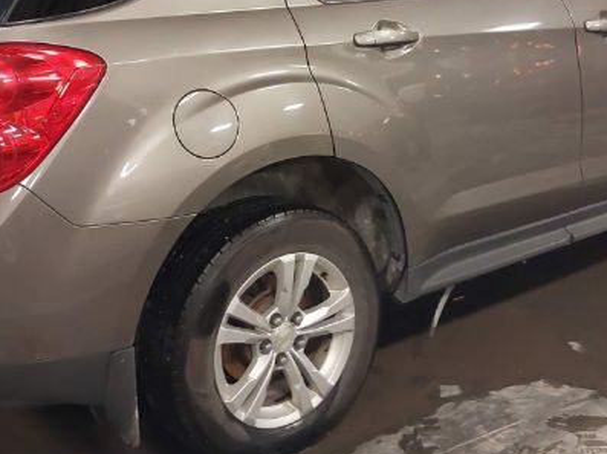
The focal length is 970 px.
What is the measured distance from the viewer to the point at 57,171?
2048mm

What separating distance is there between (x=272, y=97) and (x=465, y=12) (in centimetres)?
73

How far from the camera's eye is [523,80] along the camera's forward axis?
2.83 m

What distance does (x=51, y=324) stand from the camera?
213 cm

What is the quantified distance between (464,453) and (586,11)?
1.40 m

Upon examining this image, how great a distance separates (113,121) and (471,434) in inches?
52.0

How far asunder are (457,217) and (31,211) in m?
1.26

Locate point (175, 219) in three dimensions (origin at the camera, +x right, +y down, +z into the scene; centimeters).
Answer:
(-29, -2, 219)

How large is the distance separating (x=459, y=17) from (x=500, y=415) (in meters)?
1.12

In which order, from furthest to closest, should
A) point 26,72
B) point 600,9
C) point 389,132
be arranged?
point 600,9 > point 389,132 > point 26,72

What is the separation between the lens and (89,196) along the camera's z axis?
2077 mm

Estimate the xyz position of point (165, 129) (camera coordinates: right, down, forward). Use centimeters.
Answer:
(-30, -22, 214)

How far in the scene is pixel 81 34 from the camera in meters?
2.09

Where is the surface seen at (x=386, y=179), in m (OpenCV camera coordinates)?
(0.22, -0.13, 2.57)

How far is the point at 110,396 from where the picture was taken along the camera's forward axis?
2279 mm

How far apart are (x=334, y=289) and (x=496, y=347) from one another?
2.83 feet

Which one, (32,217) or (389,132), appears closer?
(32,217)

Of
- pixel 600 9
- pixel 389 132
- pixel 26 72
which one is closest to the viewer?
pixel 26 72

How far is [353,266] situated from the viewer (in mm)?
2569

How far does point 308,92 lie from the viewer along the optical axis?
93.0 inches

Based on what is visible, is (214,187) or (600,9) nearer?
(214,187)

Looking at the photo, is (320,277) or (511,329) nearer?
(320,277)

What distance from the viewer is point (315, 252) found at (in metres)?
2.47
